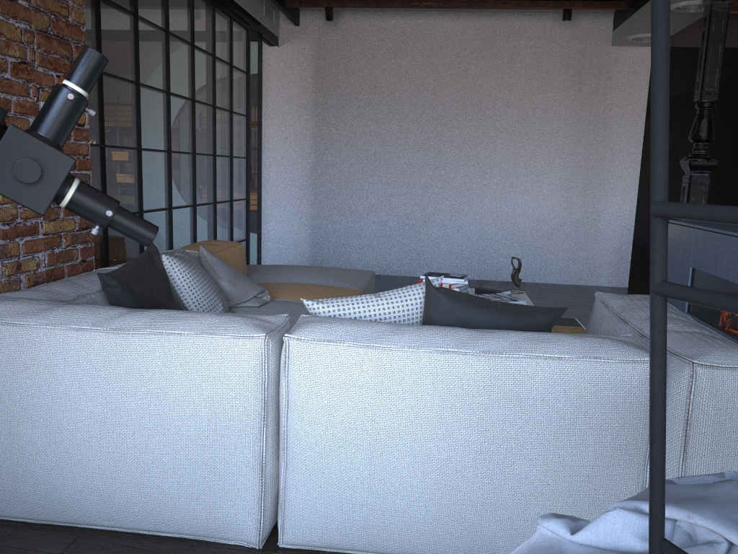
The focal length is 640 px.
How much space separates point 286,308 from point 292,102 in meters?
4.17

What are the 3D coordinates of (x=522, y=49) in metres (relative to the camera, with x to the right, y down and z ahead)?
(1.55, -2.34, 6.45)

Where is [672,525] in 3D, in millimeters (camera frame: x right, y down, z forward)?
(310, 249, 652)

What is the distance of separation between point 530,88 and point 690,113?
4.05 m

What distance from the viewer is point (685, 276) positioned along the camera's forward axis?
13.7ft

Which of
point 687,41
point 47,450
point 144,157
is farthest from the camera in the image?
point 687,41

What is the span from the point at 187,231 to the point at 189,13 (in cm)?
151

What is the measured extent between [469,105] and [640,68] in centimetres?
171

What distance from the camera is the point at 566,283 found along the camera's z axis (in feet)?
22.3

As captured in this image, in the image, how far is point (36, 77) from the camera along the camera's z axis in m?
2.49

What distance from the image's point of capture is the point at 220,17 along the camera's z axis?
198 inches

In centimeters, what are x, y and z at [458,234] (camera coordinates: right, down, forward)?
(95, -50, 682)

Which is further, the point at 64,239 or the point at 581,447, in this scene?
the point at 64,239

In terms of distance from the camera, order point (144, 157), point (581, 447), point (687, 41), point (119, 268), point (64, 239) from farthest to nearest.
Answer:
point (687, 41), point (144, 157), point (64, 239), point (119, 268), point (581, 447)

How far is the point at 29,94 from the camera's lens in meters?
2.46

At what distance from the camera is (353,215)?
22.7 ft

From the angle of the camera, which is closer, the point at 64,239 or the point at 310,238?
the point at 64,239

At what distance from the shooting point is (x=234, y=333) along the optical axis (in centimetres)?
180

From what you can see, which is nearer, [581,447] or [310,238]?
[581,447]

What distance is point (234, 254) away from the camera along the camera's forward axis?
3915mm

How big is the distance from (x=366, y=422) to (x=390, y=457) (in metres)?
0.12

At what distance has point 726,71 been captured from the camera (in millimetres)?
7587

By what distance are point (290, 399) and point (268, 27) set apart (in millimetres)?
5340
